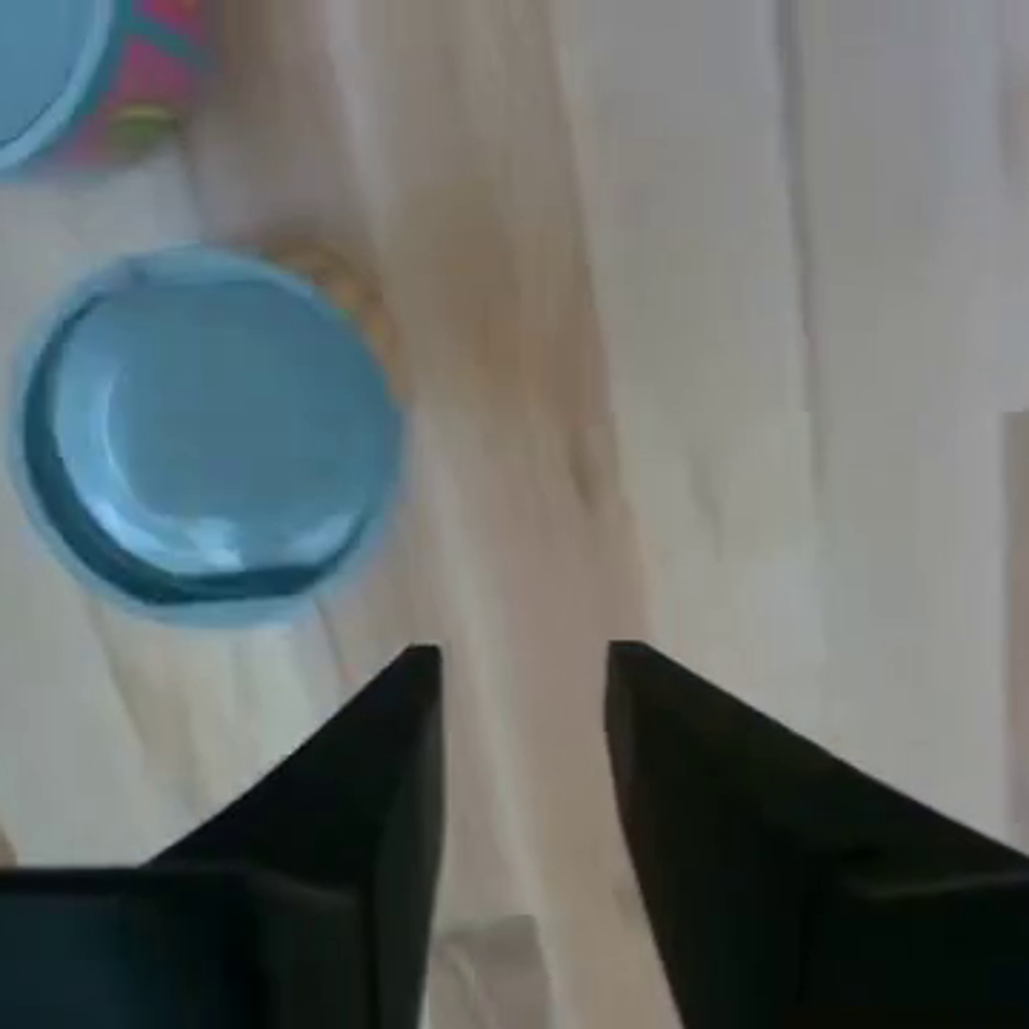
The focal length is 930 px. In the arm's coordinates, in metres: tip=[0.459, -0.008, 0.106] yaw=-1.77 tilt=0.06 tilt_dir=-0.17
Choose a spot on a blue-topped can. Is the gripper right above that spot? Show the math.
Blue-topped can: pixel (210, 433)
Going straight down, the gripper lands at: (484, 474)
Error right in the picture ≈ -0.049 m
Error up in the picture ≈ 0.020 m
Picture right, in the arm's axes = (cos(yaw), sin(yaw)) = (cos(-1.77), sin(-1.77)) = (-0.198, -0.980)
Picture up, in the arm's axes = (-sin(yaw), cos(yaw)) = (0.980, -0.198)
Move = error right × picture right + error up × picture up = -0.049 × (-0.198, -0.980) + 0.020 × (0.980, -0.198) = (0.029, 0.044) m
Goal = tip + move = (0.459, -0.008) + (0.029, 0.044) = (0.488, 0.036) m
Length of the move = √(0.029² + 0.044²) = 0.053 m
Lined up (within 0.02 m)? 0.053 ≥ 0.02, so no
